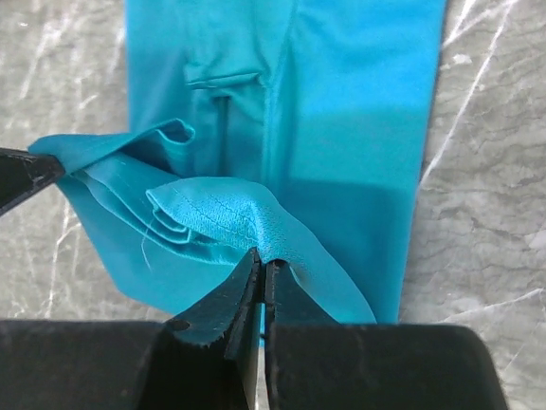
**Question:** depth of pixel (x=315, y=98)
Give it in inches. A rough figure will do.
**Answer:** 9 in

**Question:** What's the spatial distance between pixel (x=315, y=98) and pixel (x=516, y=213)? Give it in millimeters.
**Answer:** 132 mm

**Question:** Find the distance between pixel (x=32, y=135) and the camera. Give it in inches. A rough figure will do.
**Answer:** 15 in

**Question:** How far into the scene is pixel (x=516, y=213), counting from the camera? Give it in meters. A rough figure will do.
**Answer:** 0.20 m

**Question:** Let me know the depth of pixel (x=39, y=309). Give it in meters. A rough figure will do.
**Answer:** 0.43 m

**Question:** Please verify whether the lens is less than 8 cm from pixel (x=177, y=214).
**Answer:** No

